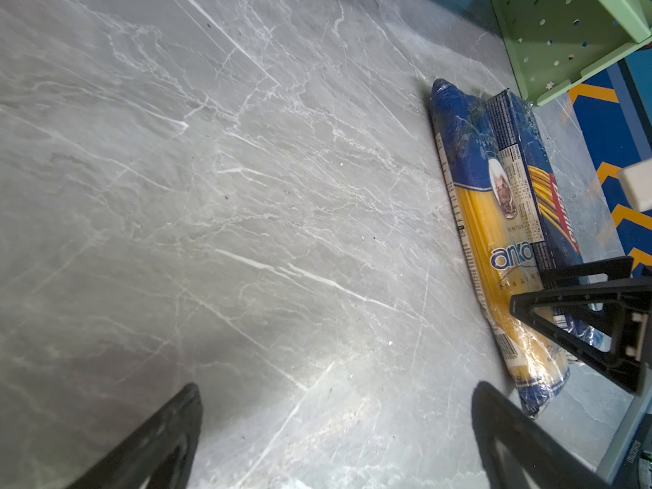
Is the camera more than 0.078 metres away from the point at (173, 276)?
yes
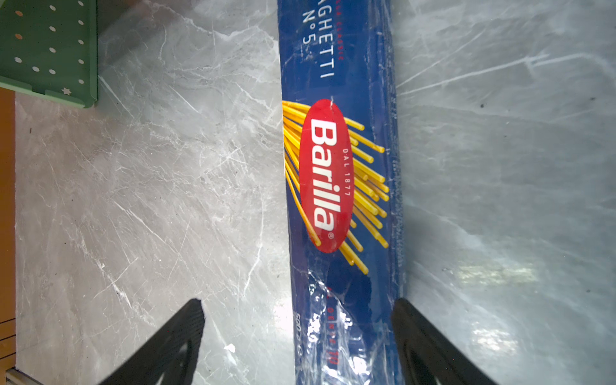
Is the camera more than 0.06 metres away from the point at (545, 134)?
yes
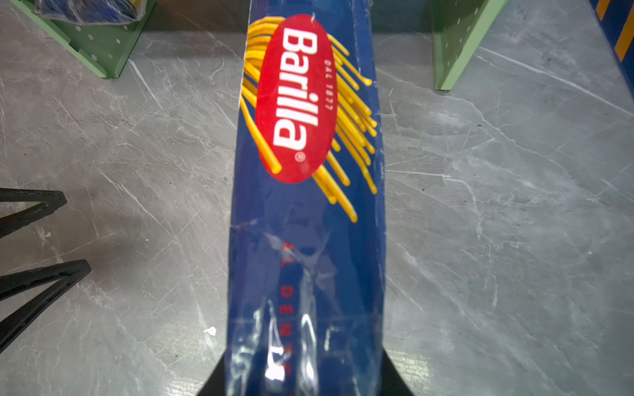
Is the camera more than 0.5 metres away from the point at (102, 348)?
no
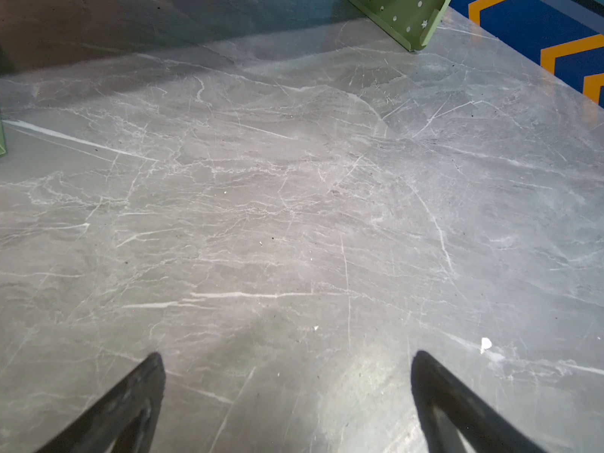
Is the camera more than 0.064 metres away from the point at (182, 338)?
yes
